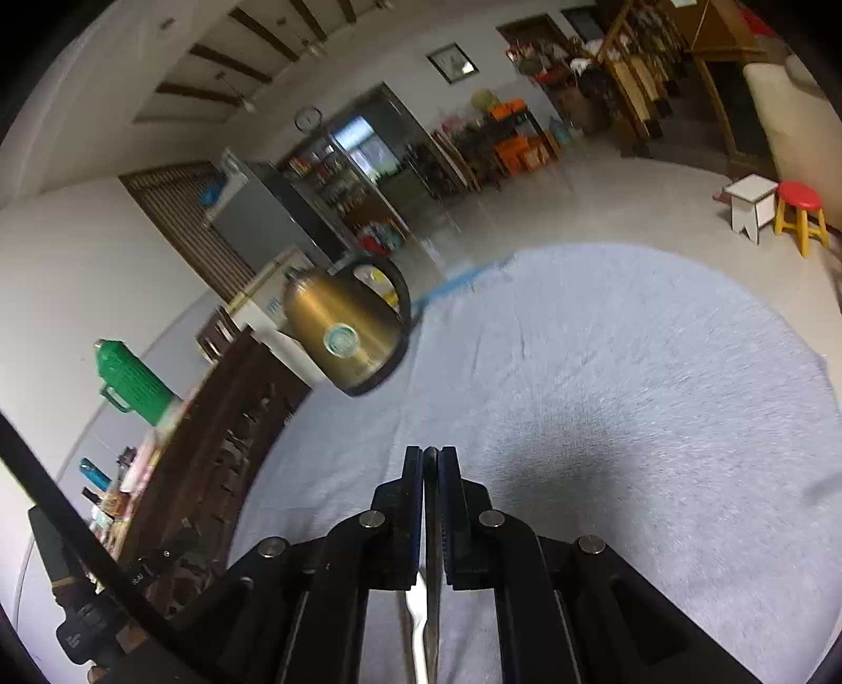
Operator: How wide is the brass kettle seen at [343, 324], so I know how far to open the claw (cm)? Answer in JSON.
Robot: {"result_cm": 20.2}
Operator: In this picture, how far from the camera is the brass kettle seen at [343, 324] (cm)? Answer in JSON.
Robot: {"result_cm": 48.3}
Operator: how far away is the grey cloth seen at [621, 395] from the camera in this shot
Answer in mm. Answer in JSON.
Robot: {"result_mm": 256}
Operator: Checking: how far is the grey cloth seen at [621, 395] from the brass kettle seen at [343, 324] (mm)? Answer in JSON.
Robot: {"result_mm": 392}
